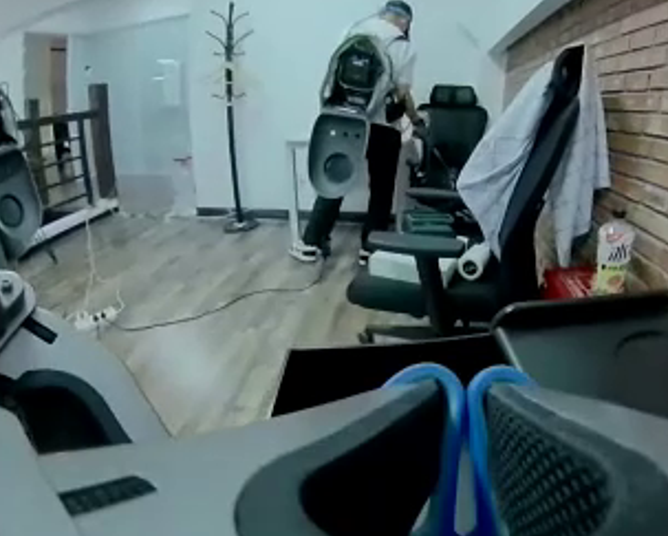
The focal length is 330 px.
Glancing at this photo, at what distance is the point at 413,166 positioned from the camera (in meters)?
2.091

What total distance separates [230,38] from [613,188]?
9.254 feet

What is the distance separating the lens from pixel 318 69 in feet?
7.600

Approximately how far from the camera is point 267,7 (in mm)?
2215

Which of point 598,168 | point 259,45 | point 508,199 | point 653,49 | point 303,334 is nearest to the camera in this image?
point 653,49

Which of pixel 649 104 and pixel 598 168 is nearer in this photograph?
pixel 649 104

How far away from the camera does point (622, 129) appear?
62.1cm

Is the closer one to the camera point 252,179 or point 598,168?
point 598,168

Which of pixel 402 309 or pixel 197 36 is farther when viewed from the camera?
pixel 197 36

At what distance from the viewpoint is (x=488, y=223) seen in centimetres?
102.8

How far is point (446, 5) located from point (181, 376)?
9.002 feet

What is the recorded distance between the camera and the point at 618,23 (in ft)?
1.838

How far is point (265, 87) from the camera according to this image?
8.085 feet

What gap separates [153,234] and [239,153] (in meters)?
0.964

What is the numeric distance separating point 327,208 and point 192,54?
1830mm

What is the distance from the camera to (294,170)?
223.9cm

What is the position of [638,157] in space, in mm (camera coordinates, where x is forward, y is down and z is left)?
(567, -270, -756)

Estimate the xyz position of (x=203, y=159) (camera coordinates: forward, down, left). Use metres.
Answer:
(2.840, -0.870, 1.140)

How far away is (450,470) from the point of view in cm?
10.5

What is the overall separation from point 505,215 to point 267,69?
2.290 meters

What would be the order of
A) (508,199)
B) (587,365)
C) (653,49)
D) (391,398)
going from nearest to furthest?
(391,398), (587,365), (653,49), (508,199)

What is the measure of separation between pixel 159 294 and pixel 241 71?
5.711 ft

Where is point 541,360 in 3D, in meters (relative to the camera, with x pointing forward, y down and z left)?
(0.148, 0.053, -0.103)
